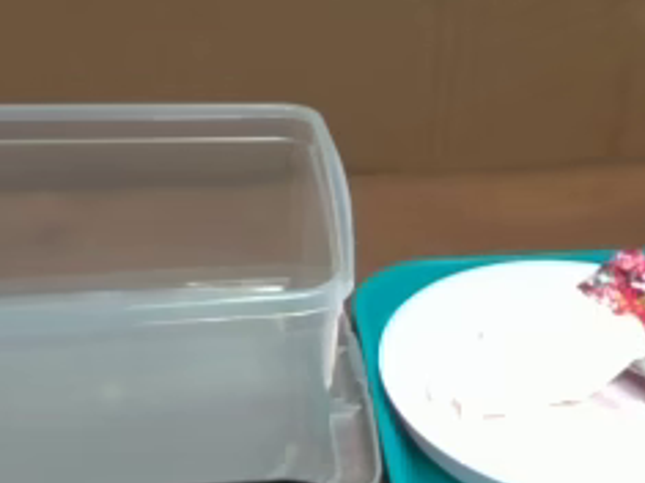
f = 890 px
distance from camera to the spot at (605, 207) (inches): 23.2
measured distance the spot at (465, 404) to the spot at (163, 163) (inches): 7.4
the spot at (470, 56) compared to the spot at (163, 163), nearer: spot at (163, 163)
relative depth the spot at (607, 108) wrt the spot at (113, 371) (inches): 13.9
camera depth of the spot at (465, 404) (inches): 14.9
